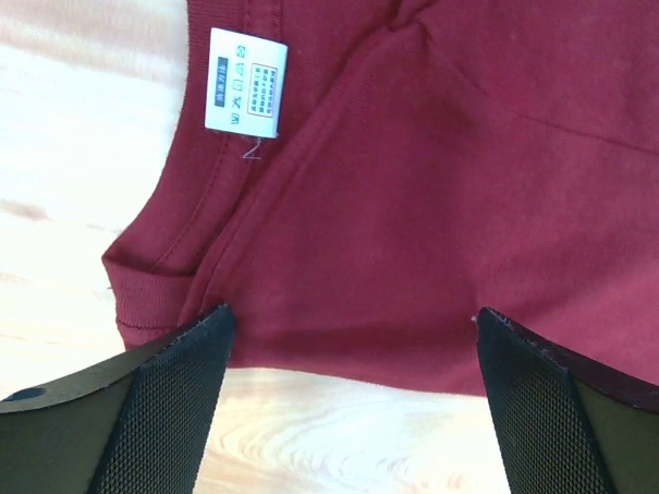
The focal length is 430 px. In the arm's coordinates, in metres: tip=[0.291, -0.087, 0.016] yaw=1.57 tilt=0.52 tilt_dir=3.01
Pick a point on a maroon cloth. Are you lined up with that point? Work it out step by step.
Maroon cloth: pixel (475, 153)
Going straight down, the gripper lands at: (352, 320)
Gap right in the picture ≈ 0.040 m
Gap up in the picture ≈ 0.058 m
Picture right, in the arm's axes = (cos(yaw), sin(yaw)) = (cos(1.57), sin(1.57)) = (0.001, 1.000)
Picture up, in the arm's axes = (-sin(yaw), cos(yaw)) = (-1.000, 0.001)
Move = gap right × picture right + gap up × picture up = 0.040 × (0.001, 1.000) + 0.058 × (-1.000, 0.001) = (-0.058, 0.040) m
Target = tip + move = (0.291, -0.087) + (-0.058, 0.040) = (0.233, -0.047) m
Distance to move = √((-0.058)² + 0.040²) = 0.070 m
Lined up (within 0.02 m)? 0.070 ≥ 0.02, so no
